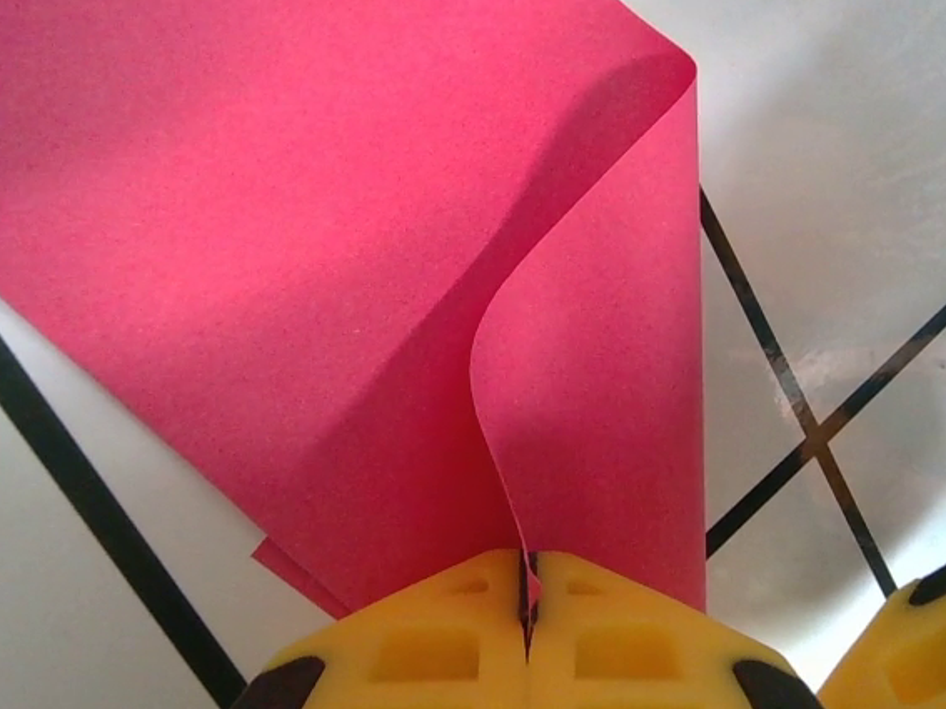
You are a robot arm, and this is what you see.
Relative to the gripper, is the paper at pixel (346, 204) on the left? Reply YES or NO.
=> YES
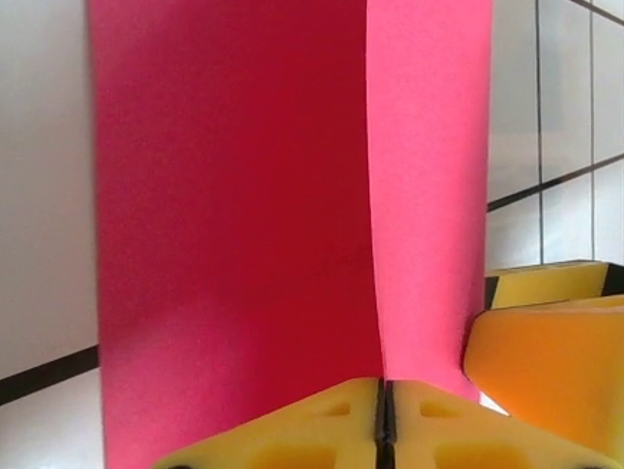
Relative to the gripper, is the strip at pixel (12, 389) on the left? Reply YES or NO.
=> YES
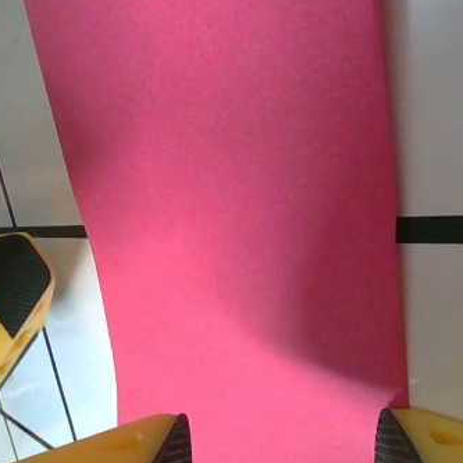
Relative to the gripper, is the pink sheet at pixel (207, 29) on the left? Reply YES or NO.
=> YES
